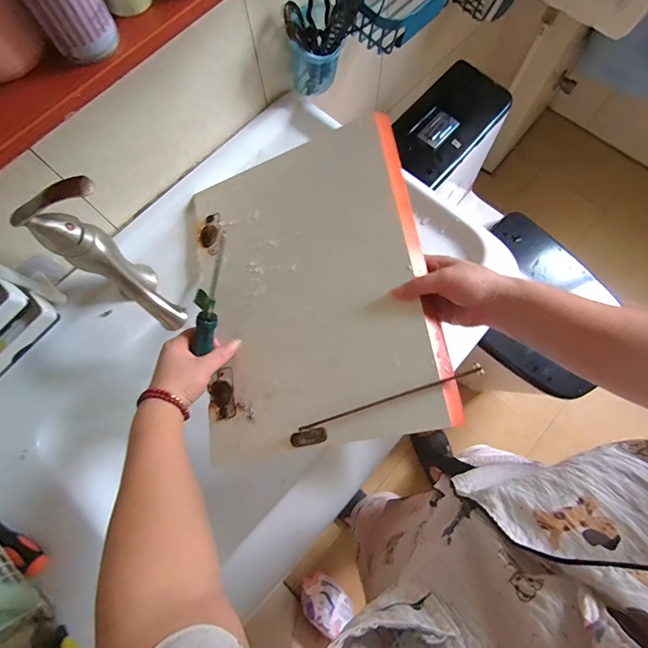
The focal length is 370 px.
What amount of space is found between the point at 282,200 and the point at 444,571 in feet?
1.420

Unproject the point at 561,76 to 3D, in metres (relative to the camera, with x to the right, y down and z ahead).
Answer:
(0.833, -0.867, 1.292)

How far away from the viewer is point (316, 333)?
1.414ft

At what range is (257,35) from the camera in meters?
0.486

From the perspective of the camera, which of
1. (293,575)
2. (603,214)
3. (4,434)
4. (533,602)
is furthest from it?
(603,214)

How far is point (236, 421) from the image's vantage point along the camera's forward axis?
0.441 metres

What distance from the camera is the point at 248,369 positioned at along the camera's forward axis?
1.483 feet

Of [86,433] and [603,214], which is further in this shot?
[603,214]

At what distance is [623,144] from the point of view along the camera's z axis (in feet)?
4.660

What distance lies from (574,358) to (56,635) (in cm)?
60.4

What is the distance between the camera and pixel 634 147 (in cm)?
140.4

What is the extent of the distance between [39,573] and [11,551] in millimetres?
39

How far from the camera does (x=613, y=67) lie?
3.618ft

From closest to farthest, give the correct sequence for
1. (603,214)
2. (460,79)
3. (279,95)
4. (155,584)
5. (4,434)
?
(155,584) → (4,434) → (279,95) → (460,79) → (603,214)

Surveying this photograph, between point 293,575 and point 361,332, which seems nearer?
point 361,332

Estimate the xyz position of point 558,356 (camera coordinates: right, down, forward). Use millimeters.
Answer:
(227, 31, 356)

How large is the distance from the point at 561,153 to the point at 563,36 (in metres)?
0.421

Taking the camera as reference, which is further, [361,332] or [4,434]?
[4,434]

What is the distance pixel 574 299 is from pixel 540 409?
3.575ft

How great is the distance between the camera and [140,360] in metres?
0.545

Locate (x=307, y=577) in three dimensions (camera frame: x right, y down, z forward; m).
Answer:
(-0.051, 0.780, 1.135)

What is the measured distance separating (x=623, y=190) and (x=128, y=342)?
1764mm

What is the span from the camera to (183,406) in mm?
389
